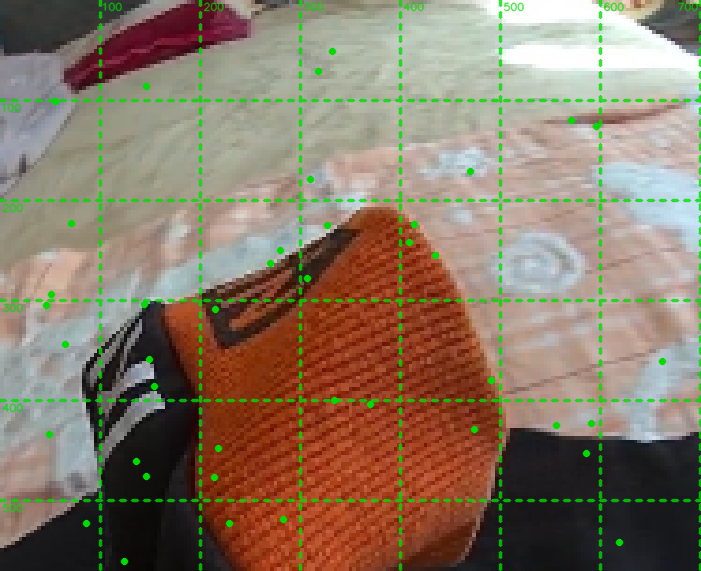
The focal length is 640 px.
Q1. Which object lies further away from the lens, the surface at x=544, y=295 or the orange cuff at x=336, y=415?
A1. My answer is the surface at x=544, y=295.

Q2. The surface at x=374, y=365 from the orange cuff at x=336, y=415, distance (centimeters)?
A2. That's roughly 0.8 centimetres.

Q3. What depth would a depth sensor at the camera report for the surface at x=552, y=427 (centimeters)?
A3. The surface at x=552, y=427 sits about 27.5 centimetres away.

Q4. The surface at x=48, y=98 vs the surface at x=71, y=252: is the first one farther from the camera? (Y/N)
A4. Y

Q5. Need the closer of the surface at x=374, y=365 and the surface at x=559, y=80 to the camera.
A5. Looks like the surface at x=374, y=365.

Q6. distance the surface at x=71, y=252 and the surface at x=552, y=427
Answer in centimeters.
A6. It's about 45.3 centimetres.

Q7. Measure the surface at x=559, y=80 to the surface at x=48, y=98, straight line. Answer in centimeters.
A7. I get 102.9 centimetres.

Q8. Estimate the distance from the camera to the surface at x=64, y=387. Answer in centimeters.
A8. Maybe 37.7 centimetres.

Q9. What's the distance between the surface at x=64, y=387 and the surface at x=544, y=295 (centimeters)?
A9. Somewhere around 30.0 centimetres.

